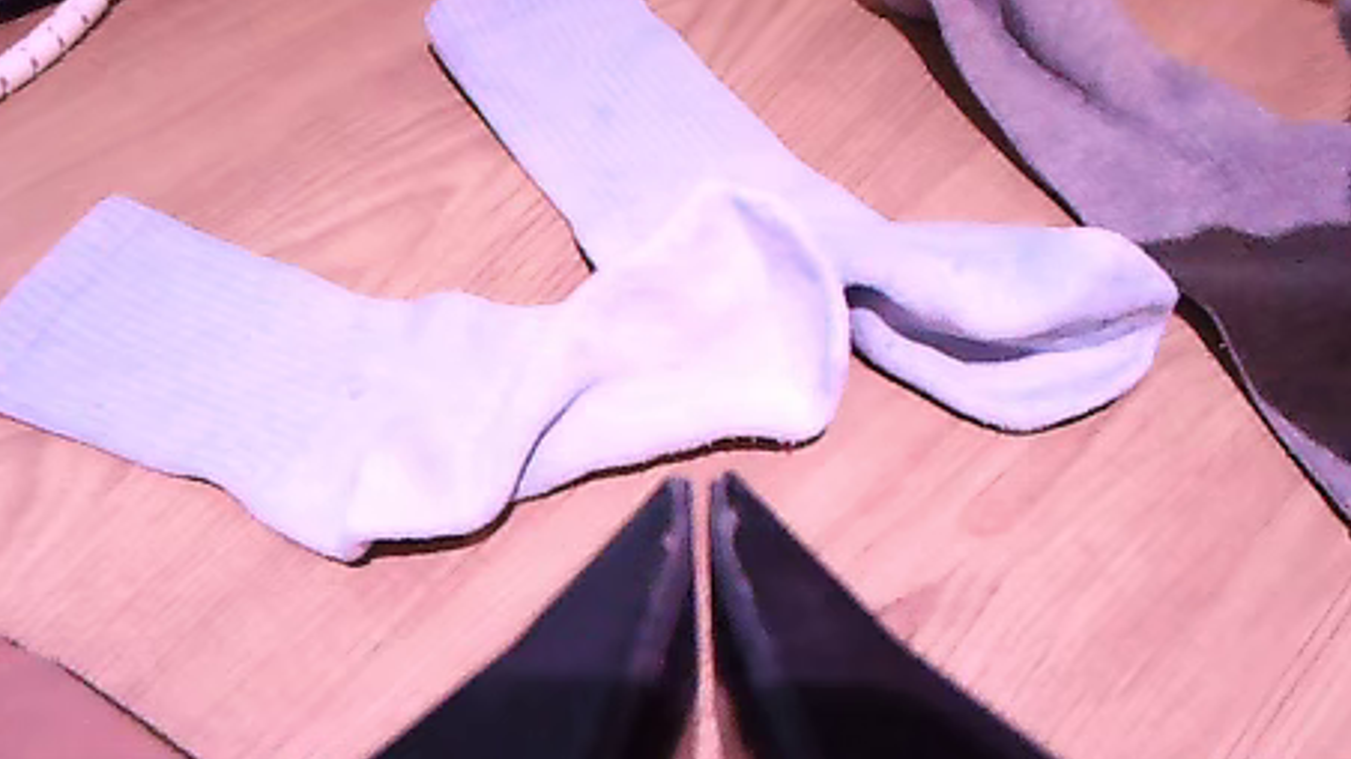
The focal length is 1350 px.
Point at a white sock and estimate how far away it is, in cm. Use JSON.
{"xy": [1014, 327], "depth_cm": 33.0}
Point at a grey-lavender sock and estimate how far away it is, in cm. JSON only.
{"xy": [1346, 237], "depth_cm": 37.2}
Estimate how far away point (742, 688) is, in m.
0.104
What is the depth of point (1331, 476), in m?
0.334
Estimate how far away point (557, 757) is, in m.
0.082
